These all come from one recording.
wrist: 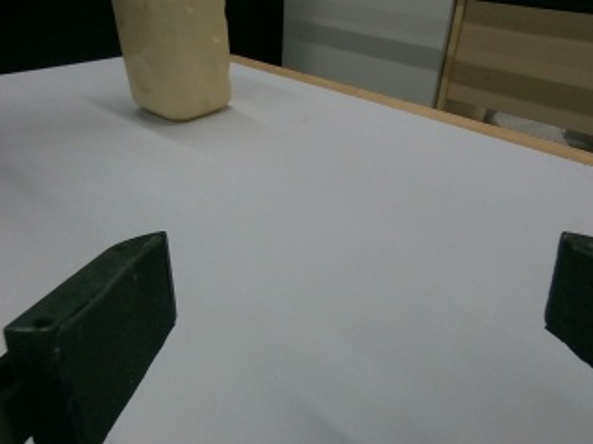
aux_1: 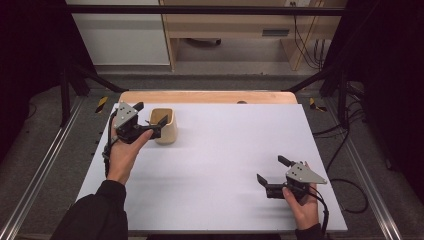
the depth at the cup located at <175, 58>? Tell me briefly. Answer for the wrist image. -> Looking through the camera, the cup located at <175, 58> is about 36.6 cm away.
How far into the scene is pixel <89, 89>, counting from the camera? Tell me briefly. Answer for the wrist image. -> Measured from the camera, pixel <89, 89> is 48.5 cm away.
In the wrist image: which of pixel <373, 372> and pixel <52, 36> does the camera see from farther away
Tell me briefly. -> Between pixel <373, 372> and pixel <52, 36>, the more distant from the lens is pixel <52, 36>.
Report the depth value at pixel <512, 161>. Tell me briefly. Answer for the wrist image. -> From where the picture was taken, pixel <512, 161> is about 34.7 cm away.
